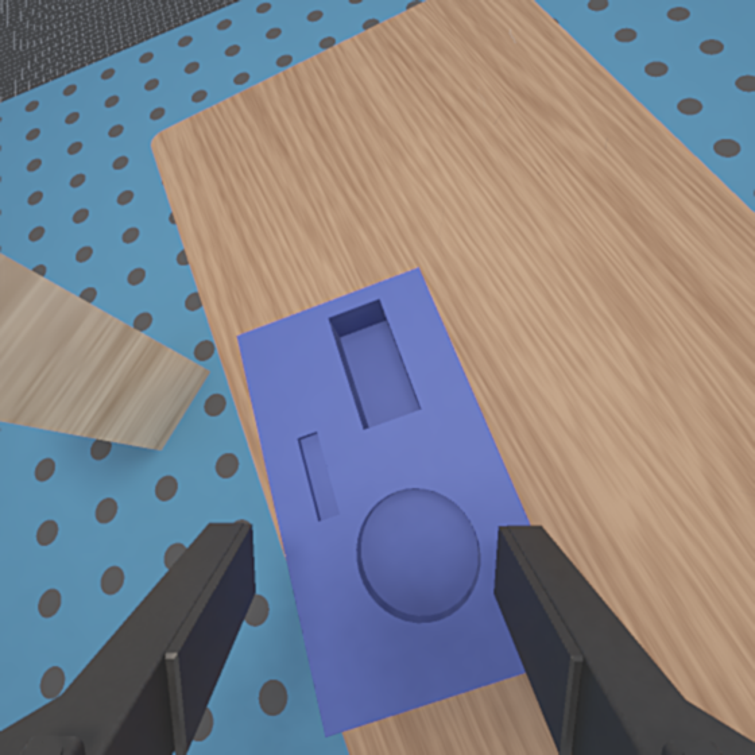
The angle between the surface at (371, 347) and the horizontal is 0°.
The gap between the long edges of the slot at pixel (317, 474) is 0.9 centimeters.
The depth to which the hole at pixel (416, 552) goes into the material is 0.9 centimeters.
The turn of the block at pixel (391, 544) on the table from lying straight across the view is 72°.
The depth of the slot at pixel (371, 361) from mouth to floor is 2.2 centimeters.
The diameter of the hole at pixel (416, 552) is 4.4 centimeters.
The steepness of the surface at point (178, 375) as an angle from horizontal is 90°.
